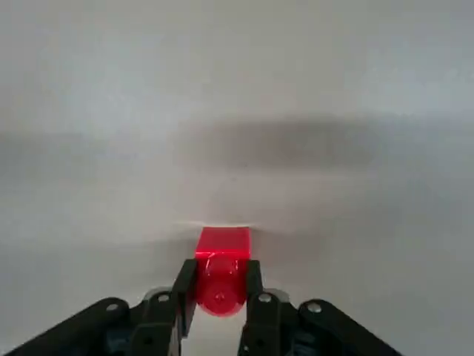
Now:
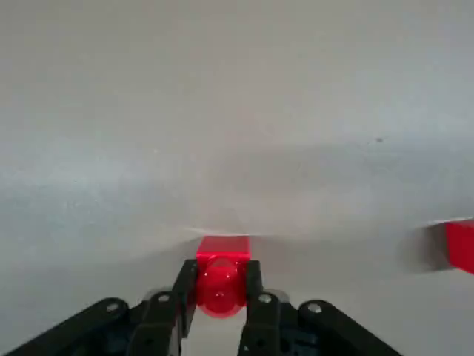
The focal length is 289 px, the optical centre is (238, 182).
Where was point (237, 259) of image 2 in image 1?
moved
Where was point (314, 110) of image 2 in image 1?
out of view
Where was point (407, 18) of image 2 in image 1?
out of view
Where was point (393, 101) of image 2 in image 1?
out of view
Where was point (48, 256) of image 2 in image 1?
[455, 28]
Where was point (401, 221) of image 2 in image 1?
out of view
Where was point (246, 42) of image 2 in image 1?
out of view
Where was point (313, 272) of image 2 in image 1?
out of view
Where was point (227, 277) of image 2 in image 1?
moved
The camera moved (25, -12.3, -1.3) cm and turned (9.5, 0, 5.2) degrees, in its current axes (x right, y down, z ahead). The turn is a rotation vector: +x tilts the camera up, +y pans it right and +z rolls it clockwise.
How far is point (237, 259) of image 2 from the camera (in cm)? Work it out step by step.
In image 1: it moved, so can't triangulate
Estimated depth ≈ 15.3 cm
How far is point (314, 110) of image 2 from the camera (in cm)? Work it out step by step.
In image 1: out of view, so can't triangulate
Estimated depth ≈ 19.3 cm
